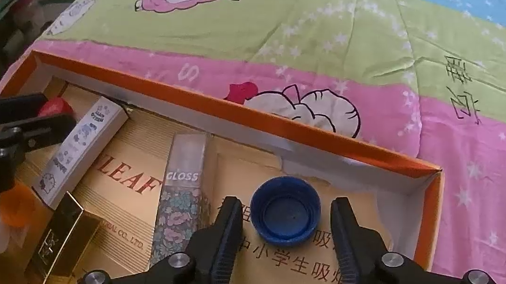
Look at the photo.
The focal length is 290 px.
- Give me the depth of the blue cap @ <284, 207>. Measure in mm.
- 127 mm
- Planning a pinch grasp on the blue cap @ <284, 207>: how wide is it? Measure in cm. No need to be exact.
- 3 cm
